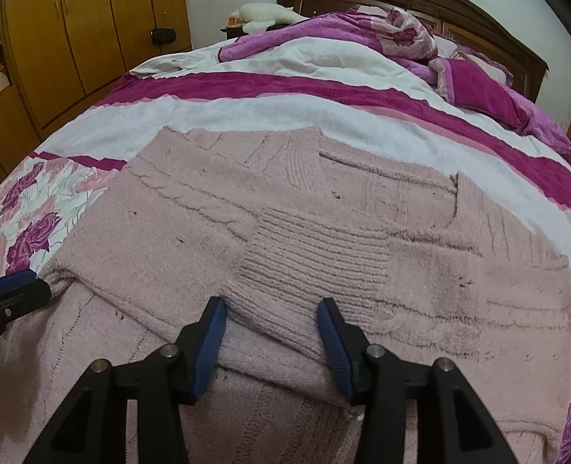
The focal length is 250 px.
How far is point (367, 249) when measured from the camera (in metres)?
0.132

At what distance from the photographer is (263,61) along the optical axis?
43.6 cm

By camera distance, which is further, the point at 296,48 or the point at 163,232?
the point at 296,48

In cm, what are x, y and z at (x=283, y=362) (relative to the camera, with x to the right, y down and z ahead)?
(0.0, 5.8, 9.7)

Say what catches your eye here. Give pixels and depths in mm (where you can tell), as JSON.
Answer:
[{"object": "sleeve", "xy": [312, 271], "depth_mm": 123}, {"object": "dark wooden headboard", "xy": [458, 5]}]

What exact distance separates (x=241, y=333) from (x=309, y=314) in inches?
1.32

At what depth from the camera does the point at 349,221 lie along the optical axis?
14.7cm

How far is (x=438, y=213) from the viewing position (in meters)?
0.170

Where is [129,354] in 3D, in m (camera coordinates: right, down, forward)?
(-0.081, 0.064, 0.097)

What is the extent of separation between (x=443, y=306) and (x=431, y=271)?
0.021 metres

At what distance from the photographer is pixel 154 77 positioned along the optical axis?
0.508 meters

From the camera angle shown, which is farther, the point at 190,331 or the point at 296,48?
the point at 296,48

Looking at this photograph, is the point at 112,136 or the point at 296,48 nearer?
the point at 112,136

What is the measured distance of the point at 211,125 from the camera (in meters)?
0.250

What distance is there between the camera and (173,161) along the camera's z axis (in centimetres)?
18.8

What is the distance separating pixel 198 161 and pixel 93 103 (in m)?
1.795

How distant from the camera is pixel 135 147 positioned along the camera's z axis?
230 mm

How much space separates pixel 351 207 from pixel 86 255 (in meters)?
0.188
